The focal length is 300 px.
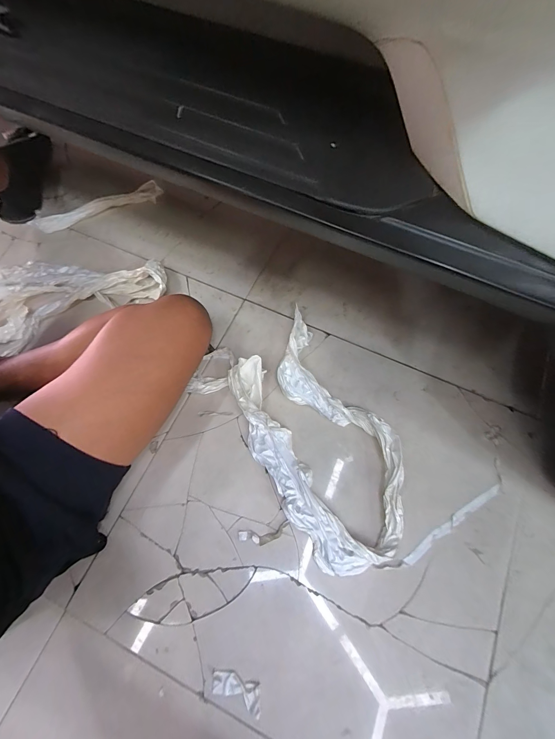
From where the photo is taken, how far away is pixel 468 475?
0.52m

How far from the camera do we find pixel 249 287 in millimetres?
645

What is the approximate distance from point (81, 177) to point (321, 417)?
2.837 ft

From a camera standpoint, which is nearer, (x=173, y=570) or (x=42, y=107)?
(x=42, y=107)

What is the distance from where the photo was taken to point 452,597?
1.516 ft

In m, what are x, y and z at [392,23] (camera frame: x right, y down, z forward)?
(0.070, -0.212, 0.181)

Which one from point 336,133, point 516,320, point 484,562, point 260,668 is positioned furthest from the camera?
point 516,320

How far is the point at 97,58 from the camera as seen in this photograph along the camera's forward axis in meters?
0.28

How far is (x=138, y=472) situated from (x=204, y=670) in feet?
0.99

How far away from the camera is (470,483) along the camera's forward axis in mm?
513

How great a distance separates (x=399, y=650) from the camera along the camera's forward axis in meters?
0.44

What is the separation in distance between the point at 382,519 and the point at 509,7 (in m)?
0.54

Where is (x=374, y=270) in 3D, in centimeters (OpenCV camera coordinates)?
(20.0, -20.3, 61.2)

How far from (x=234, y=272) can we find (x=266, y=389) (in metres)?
0.28

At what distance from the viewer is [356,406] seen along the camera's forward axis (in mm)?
552

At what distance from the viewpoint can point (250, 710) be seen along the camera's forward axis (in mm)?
409

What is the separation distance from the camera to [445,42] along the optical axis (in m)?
0.17

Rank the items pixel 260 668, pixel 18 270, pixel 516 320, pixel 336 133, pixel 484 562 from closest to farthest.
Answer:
1. pixel 336 133
2. pixel 260 668
3. pixel 484 562
4. pixel 516 320
5. pixel 18 270

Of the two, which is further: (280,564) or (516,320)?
(516,320)

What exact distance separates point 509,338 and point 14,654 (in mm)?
972

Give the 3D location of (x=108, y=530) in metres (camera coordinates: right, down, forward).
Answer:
(-0.278, 0.266, 0.490)

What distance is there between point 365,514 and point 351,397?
0.655 feet
